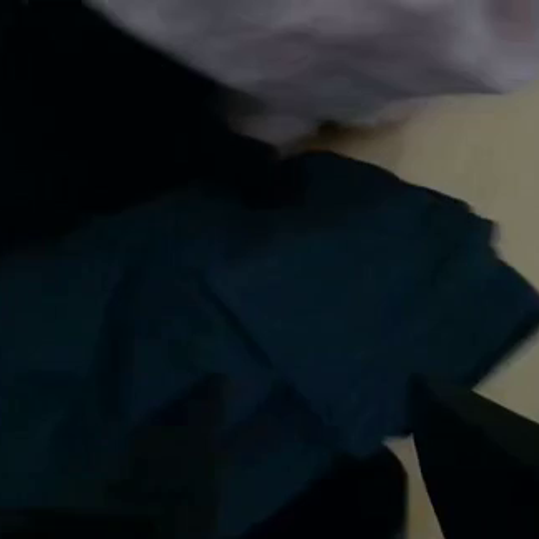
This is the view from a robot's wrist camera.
the pink garment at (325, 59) position wrt fingertips:
right: 7 mm; up: 72 mm; forward: 102 mm
depth reading for the dark cloth at (343, 290):
205 mm
hand lateral shift for the dark cloth at (343, 290):
right: 17 mm
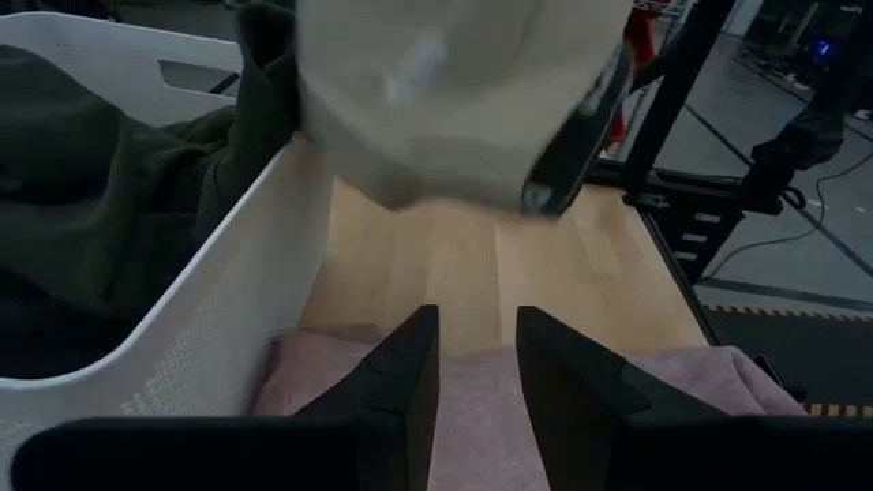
the white bin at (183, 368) position wrt fingertips:
left: 123 mm; down: 59 mm; forward: 66 mm
depth reading for the dark cloth at (123, 188):
280 mm
hand lateral shift for the dark cloth at (123, 188):
left: 214 mm
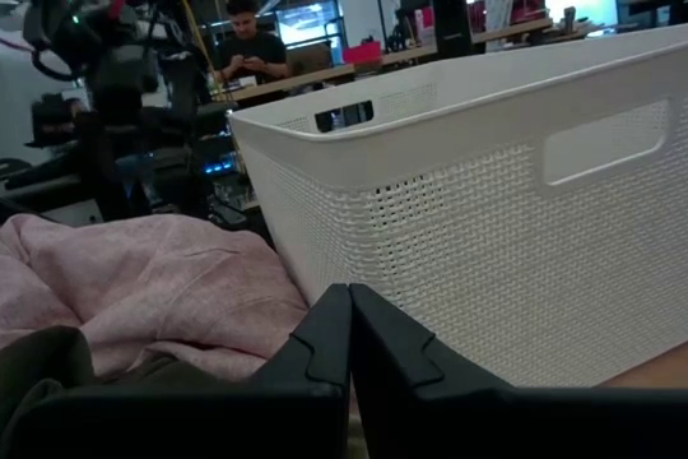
depth reading for the pink cloth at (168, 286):
353 mm
hand lateral shift for the pink cloth:
left: 131 mm
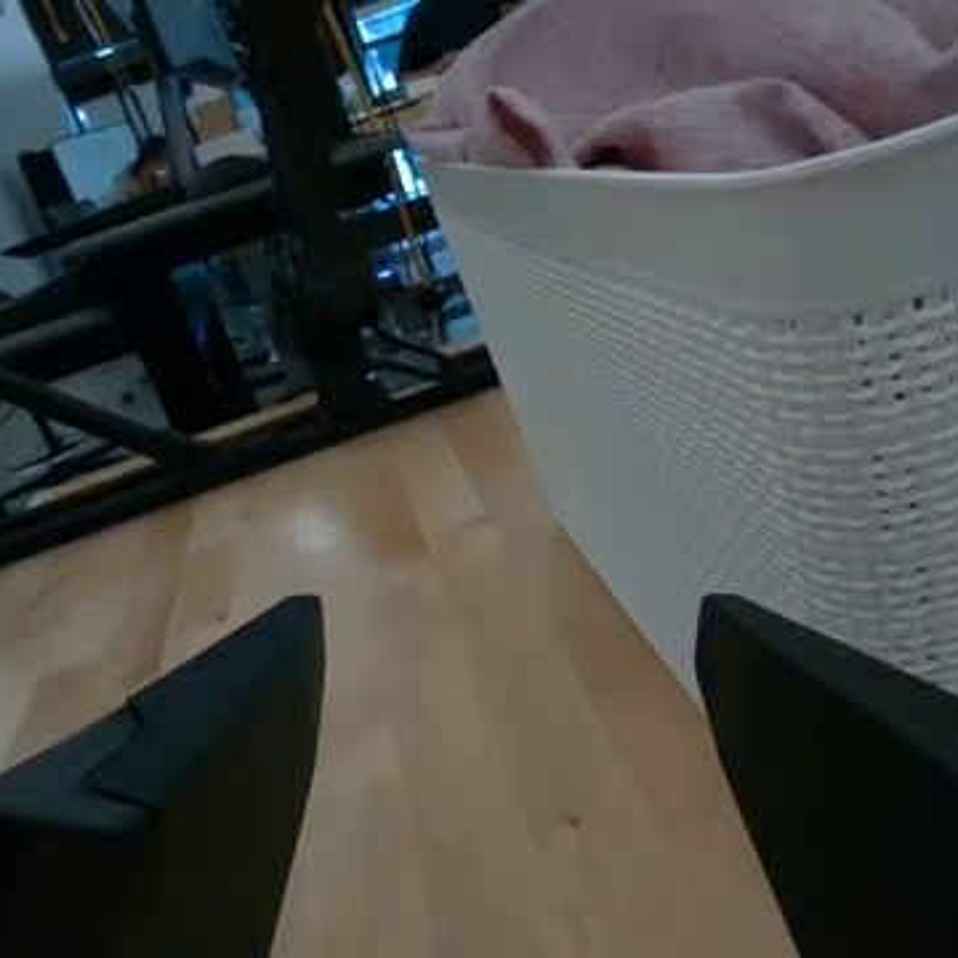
depth reading for the white bin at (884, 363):
168 mm
hand lateral shift for the white bin:
right: 79 mm
